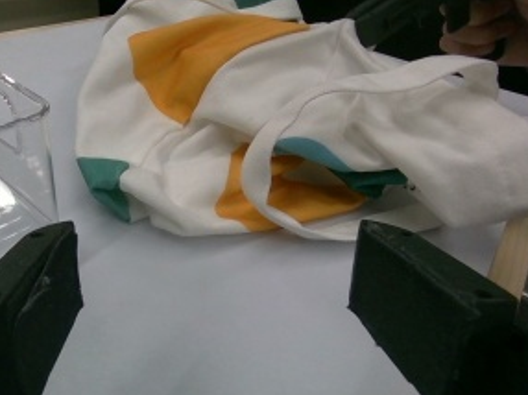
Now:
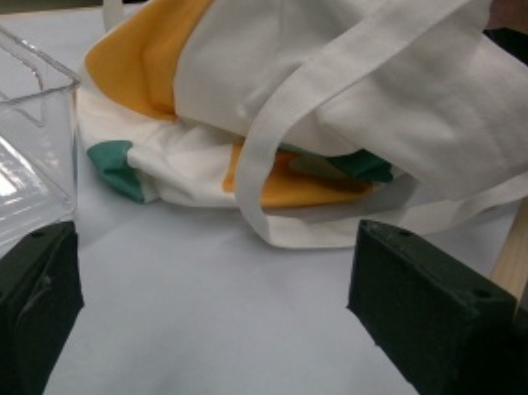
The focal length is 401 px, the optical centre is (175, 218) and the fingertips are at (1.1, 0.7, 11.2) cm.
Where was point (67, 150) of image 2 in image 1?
[46, 175]
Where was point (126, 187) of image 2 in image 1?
[114, 206]
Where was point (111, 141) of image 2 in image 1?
[102, 158]
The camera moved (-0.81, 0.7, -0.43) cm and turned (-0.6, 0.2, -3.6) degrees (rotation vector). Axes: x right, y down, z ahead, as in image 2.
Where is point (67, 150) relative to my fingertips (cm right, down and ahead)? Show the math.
Match in image 1: (46, 175)
Lens distortion: small
With the camera's turn undone = (46, 175) rotated by (0.6, -0.2, 3.6) degrees = (47, 163)
Disparity in x = 47 - 67 = -20 px
Pixels from centre = 47 - 175 = -128 px
Depth = (focal length * move right - pixels from centre * move ahead) / disparity = (401 * (-0.81) - (-128) * (-0.43)) / (-20) = (-324.81 - 55.04) / (-20) = -379.85 / (-20) = 19.0 cm
Right of the camera = (x - centre x) * depth / focal length = (67 - 175) * 19.0 / 401 = -5.1 cm
Down from the camera = (y - centre y) * depth / focal length = (150 - 218) * 19.0 / 401 = -3.2 cm
Offset = (right, down, depth) - fingertips = (-5.1, -3.2, 19.0) - (1.1, 0.7, 11.2) = (-6.2, -3.9, 7.8) cm
If I closed now, would that point be between the fingertips? no
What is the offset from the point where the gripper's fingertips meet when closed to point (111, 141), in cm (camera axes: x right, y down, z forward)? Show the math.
Match in image 1: (102, 158)
Lens distortion: small
With the camera's turn undone = (102, 158) rotated by (0.6, -0.2, 3.6) degrees = (104, 149)
Disparity in y = 149 - 141 = 8 px, too small to triangulate
Estimated depth ~ 23.8 cm
Right of the camera = (x - centre x) * depth / focal length = (111 - 175) * 23.8 / 401 = -3.8 cm
Down from the camera = (y - centre y) * depth / focal length = (141 - 218) * 23.8 / 401 = -4.6 cm
Offset = (right, down, depth) - fingertips = (-3.8, -4.6, 23.8) - (1.1, 0.7, 11.2) = (-4.9, -5.3, 12.6) cm
If I closed now, would that point be between the fingertips? no
